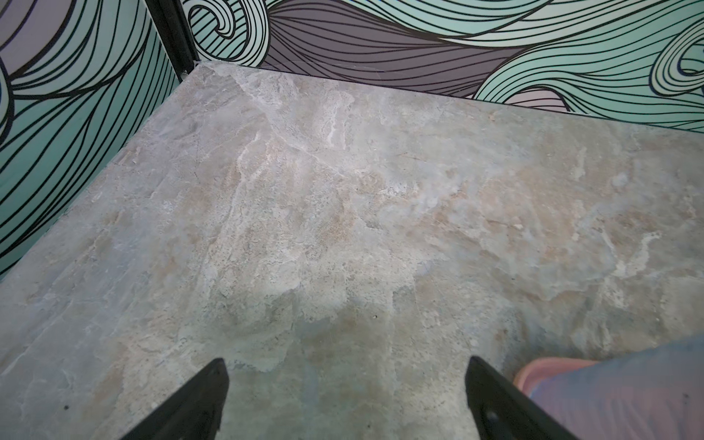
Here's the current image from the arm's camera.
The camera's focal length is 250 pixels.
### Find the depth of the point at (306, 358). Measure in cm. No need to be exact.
Around 16 cm.

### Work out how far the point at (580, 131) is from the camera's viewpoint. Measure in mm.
That's 334 mm.

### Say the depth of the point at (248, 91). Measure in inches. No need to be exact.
That's 12 in.

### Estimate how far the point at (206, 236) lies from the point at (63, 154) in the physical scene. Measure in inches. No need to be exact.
Around 7 in.

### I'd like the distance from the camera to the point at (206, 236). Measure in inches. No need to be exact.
The depth is 8 in.

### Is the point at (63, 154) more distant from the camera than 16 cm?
yes

